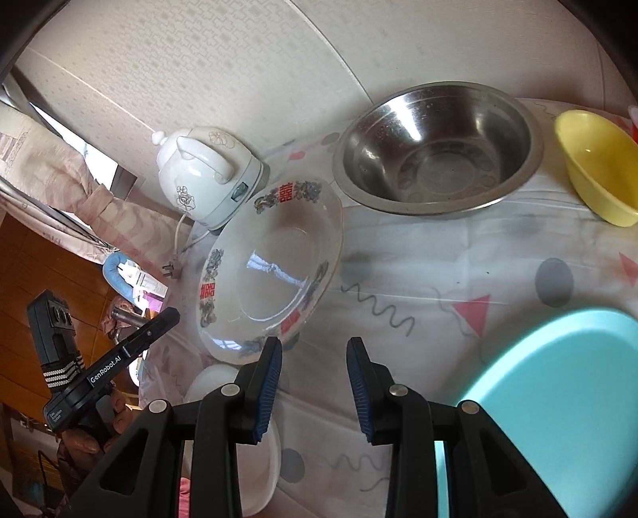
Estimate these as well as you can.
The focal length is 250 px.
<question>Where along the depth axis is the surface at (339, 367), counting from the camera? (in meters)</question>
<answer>0.172</answer>
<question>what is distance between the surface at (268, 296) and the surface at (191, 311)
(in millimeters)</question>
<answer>172</answer>
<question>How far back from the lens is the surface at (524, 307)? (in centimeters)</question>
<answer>11.0</answer>
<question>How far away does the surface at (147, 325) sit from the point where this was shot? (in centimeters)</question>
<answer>18.6</answer>
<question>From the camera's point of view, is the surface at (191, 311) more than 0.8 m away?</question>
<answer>no</answer>
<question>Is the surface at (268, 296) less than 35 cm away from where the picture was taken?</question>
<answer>yes</answer>
